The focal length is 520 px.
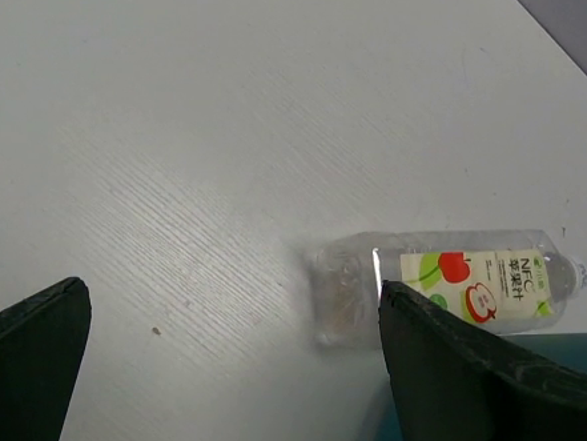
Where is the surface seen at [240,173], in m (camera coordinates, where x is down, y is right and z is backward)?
(-0.036, -0.042, -0.410)

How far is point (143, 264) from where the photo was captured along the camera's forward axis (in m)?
0.368

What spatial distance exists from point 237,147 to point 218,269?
0.098 meters

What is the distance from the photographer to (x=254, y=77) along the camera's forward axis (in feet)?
1.406

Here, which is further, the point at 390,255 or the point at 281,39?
the point at 281,39

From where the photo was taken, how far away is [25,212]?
13.52 inches

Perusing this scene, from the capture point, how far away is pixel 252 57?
1.413 feet

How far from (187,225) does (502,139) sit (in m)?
0.322

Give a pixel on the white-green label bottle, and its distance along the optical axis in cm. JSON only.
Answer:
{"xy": [461, 288], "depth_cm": 37.2}

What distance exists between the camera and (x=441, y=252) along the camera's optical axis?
0.373 metres

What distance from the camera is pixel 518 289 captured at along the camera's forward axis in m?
0.393

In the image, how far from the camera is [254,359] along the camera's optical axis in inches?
15.31

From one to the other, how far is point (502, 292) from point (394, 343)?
281mm

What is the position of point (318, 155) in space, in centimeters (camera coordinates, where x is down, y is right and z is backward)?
(-5.4, 2.0, -44.0)

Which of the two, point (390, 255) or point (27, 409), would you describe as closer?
point (27, 409)

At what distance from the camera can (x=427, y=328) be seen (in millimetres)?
110

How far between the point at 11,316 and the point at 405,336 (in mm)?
89

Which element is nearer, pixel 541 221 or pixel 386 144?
pixel 386 144
